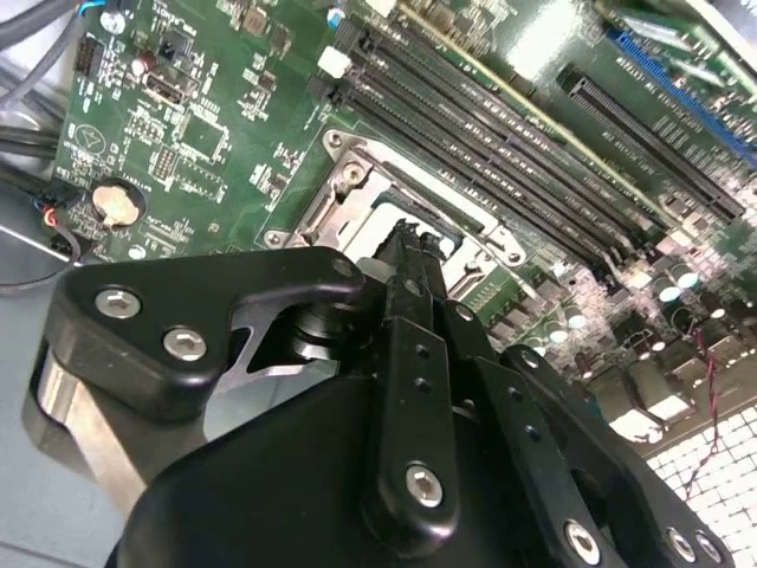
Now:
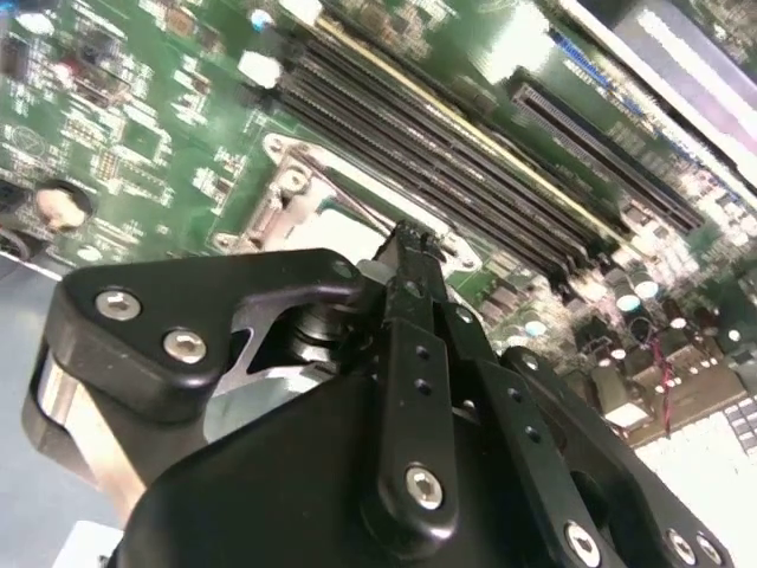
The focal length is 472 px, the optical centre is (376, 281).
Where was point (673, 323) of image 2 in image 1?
[714, 314]
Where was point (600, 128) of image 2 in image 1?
[647, 122]
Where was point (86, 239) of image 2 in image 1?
[136, 238]
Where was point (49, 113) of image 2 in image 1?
[115, 111]
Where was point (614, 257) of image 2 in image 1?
[659, 247]
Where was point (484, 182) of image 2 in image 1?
[534, 176]
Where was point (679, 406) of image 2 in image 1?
[722, 397]
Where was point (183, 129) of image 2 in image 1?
[245, 126]
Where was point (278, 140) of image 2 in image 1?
[338, 136]
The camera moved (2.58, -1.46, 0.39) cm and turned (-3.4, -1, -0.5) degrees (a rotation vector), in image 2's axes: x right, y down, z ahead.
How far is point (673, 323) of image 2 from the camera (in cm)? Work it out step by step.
In image 1: (714, 314)
Lens distortion: small
With the camera's turn undone = (714, 314) rotated by (3.4, 1, 0.5) degrees = (726, 289)
Parallax in x = 726 − 673 = 53 px
Pixels from centre = 726 − 376 = 350 px
Depth = (focal length × move right − pixels from centre × move ahead) ÷ parallax = (472 × 2.58 − 350 × 0.39) ÷ 53 = (1217.76 − 136.5) ÷ 53 = 1081.26 ÷ 53 = 20.4 cm
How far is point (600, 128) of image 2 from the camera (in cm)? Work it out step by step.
In image 1: (647, 122)
Lens distortion: small
With the camera's turn undone = (647, 122) rotated by (3.4, 1, 0.5) degrees = (666, 91)
Parallax in x = 666 − 600 = 66 px
Pixels from centre = 666 − 376 = 290 px
Depth = (focal length × move right − pixels from centre × move ahead) ÷ parallax = (472 × 2.58 − 290 × 0.39) ÷ 66 = (1217.76 − 113.1) ÷ 66 = 1104.66 ÷ 66 = 16.7 cm
